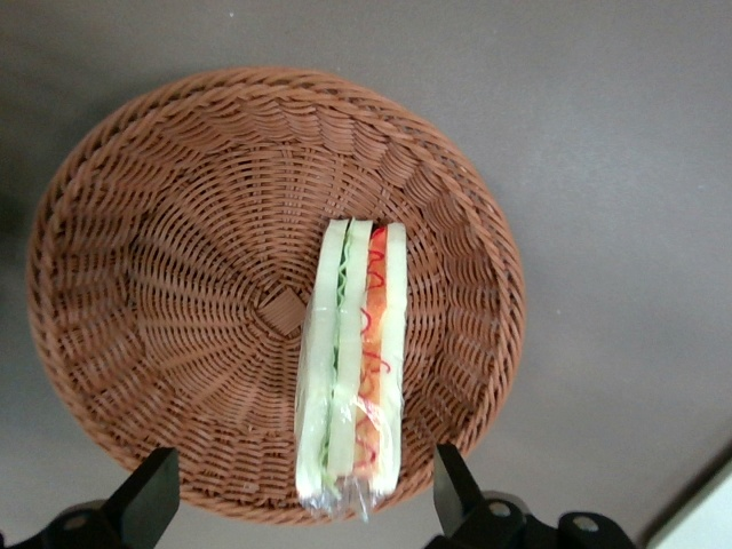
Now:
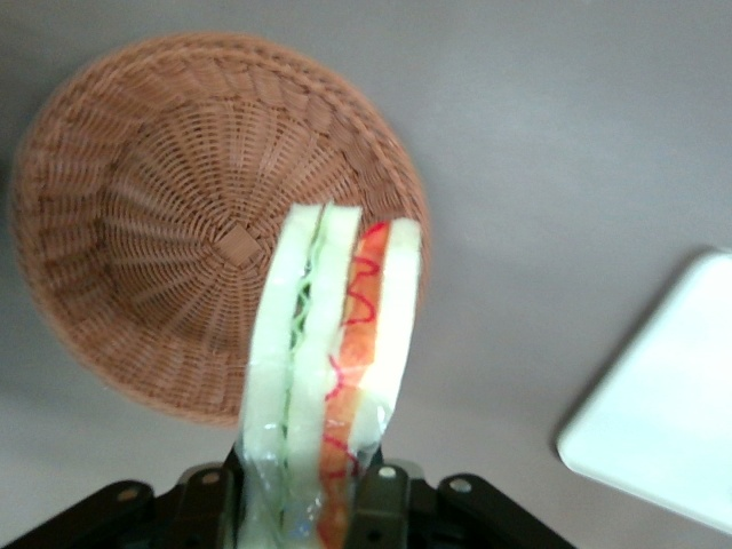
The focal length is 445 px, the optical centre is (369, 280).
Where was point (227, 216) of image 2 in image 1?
[276, 279]
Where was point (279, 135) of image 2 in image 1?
[344, 187]
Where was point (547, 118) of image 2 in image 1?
[671, 174]
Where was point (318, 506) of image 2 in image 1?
out of view
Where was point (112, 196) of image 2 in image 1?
[145, 249]
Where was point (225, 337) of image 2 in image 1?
[264, 412]
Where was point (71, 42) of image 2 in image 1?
[109, 72]
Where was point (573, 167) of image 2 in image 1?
[697, 233]
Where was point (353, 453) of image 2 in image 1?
moved
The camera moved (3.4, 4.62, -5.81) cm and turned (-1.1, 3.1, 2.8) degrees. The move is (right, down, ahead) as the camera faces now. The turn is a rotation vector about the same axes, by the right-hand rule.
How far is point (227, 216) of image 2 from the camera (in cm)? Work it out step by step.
Match in image 1: (276, 279)
Lens distortion: small
Corrected for the turn = (276, 279) rotated by (1.1, -3.1, -2.8) degrees = (250, 276)
Disparity in y = 276 - 216 = 60 px
Pixels from centre = 276 - 280 = -4 px
Depth = (focal length * move down - pixels from centre * move ahead) / disparity = (445 * 4.62 - (-4) * (-5.81)) / 60 = (2055.9 - 23.24) / 60 = 2032.66 / 60 = 33.9 cm
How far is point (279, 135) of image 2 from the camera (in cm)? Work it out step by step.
Match in image 1: (344, 187)
Lens distortion: small
Corrected for the turn = (344, 187) rotated by (1.1, -3.1, -2.8) degrees = (315, 180)
Disparity in y = 180 - 135 = 45 px
Pixels from centre = 180 - 280 = -100 px
Depth = (focal length * move down - pixels from centre * move ahead) / disparity = (445 * 4.62 - (-100) * (-5.81)) / 45 = (2055.9 - 581) / 45 = 1474.9 / 45 = 32.8 cm
